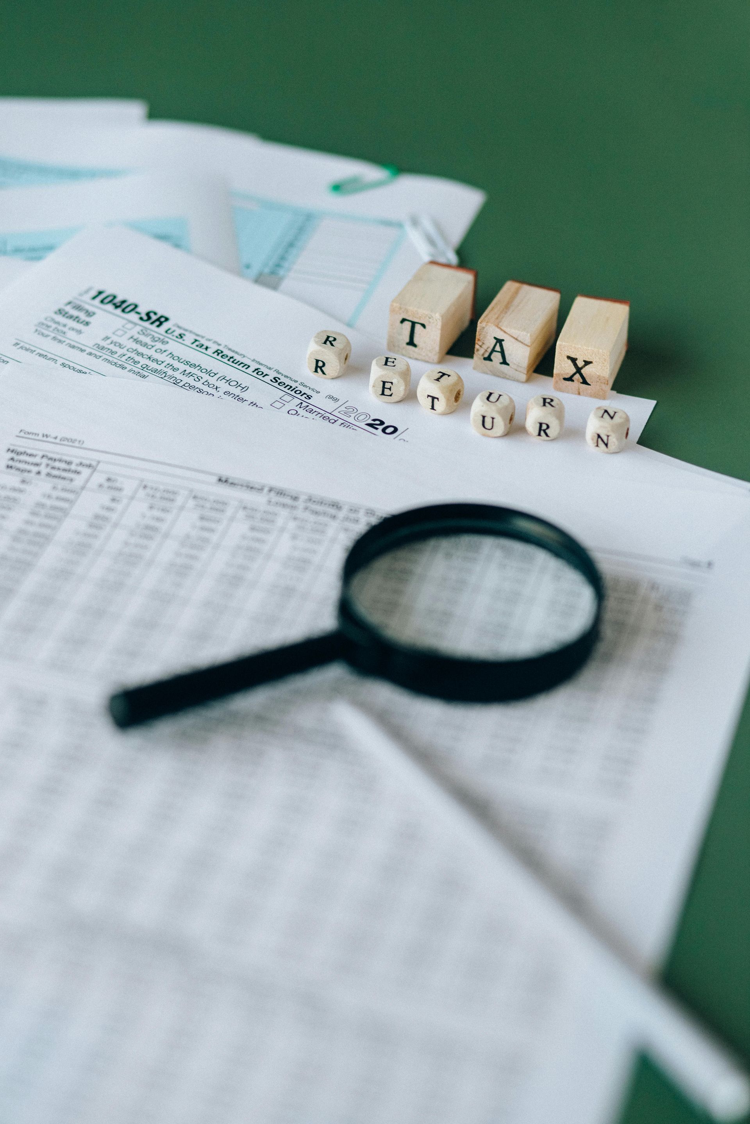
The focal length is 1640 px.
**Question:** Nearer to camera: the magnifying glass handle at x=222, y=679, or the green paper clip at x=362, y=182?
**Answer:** The magnifying glass handle

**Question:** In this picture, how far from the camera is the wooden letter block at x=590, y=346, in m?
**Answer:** 0.513 m

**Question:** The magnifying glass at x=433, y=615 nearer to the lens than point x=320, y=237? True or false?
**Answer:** True

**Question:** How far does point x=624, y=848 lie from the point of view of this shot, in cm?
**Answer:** 38.5 cm

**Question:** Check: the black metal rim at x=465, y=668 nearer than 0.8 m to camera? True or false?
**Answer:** True

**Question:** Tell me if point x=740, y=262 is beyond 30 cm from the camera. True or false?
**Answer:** True

